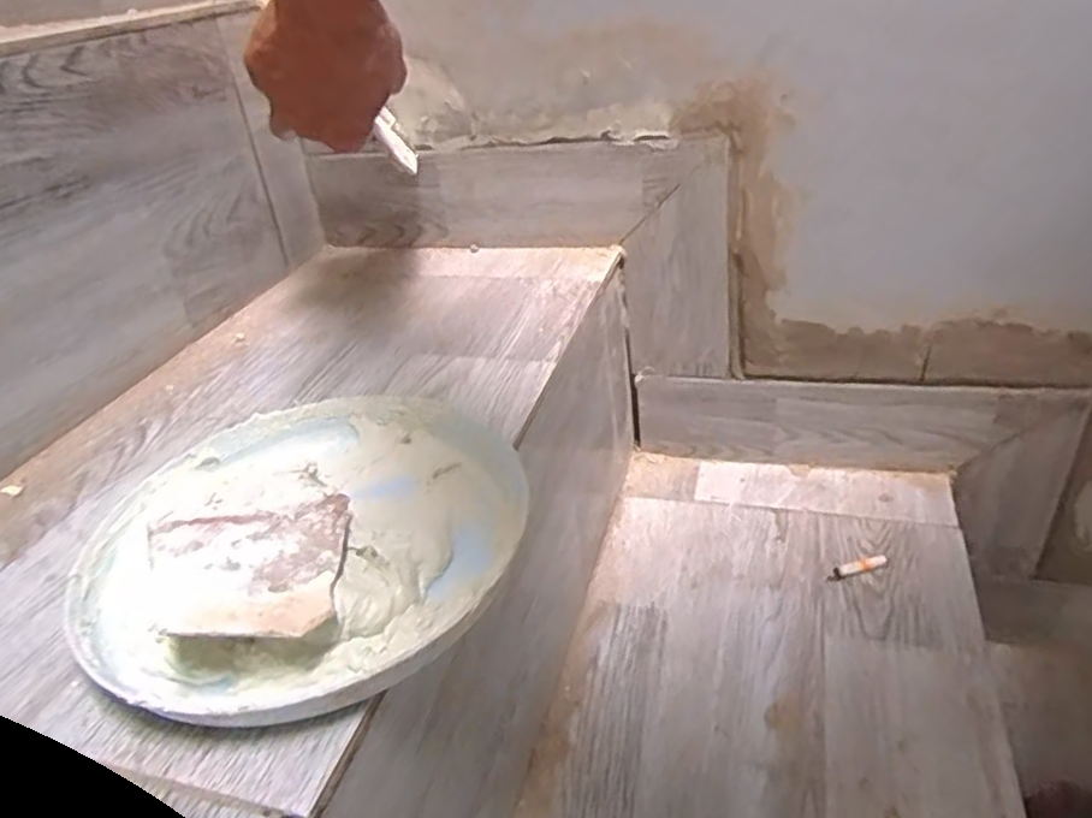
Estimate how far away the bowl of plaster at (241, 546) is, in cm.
32.1
